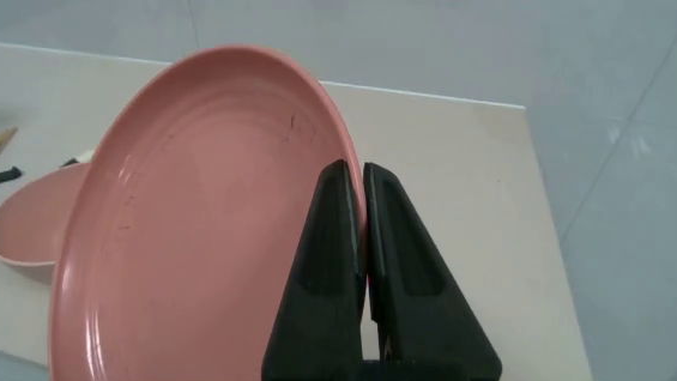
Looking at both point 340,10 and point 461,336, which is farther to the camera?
point 340,10

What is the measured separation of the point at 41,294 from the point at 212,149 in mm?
360

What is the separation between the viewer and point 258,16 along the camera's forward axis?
688mm

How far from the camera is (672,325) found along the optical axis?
3.105ft

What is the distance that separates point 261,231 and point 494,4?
0.60 m

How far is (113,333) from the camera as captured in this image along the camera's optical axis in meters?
0.18

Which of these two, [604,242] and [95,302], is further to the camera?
[604,242]

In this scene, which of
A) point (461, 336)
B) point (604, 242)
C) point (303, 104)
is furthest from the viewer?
point (604, 242)

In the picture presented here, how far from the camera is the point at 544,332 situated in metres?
0.39

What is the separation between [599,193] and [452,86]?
0.37m

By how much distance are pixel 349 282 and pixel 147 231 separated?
137 mm

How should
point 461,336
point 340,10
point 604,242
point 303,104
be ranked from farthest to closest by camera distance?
point 604,242 > point 340,10 > point 303,104 > point 461,336

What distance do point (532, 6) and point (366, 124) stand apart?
1.002 feet

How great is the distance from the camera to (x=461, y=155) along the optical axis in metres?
0.60

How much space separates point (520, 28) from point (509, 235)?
33.6 centimetres

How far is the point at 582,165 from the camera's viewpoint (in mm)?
736

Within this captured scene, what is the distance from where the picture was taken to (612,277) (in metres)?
0.89

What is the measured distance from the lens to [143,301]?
0.577 ft

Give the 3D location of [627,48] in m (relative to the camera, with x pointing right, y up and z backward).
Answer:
(0.438, 0.216, -0.594)

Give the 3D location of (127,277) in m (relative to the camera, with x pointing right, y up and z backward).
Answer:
(-0.101, -0.042, -0.183)

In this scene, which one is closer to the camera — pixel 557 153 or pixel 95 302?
pixel 95 302

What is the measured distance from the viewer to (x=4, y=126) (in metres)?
0.65

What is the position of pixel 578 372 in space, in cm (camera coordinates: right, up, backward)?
(22.1, -16.8, -36.4)
